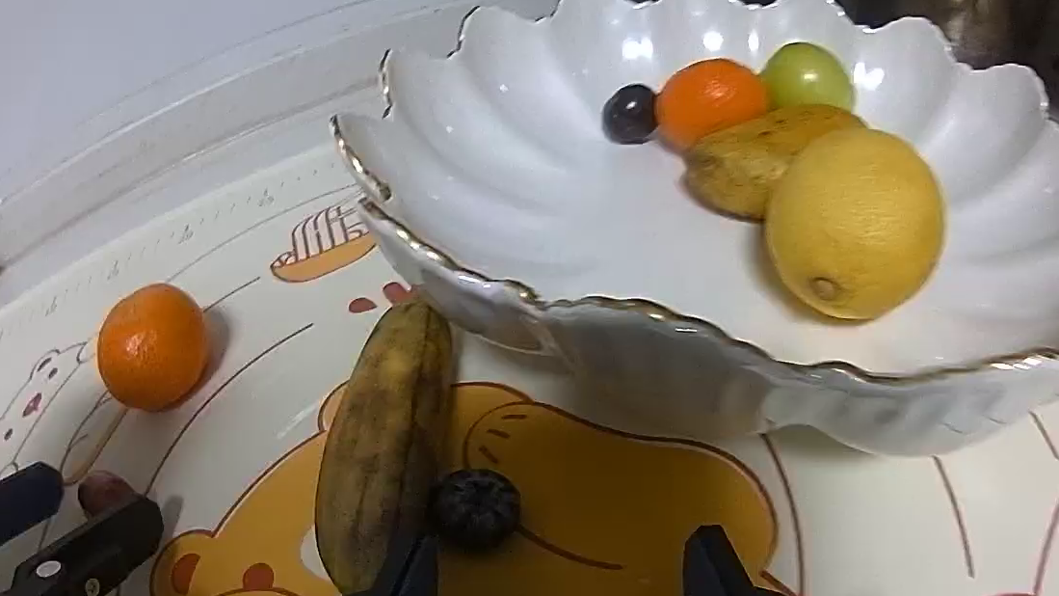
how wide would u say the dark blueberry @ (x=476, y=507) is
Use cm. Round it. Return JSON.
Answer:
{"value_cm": 2}
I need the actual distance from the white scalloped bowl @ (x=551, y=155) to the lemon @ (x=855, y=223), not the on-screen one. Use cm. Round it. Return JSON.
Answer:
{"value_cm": 14}
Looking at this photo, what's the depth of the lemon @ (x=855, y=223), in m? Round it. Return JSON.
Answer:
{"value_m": 0.14}
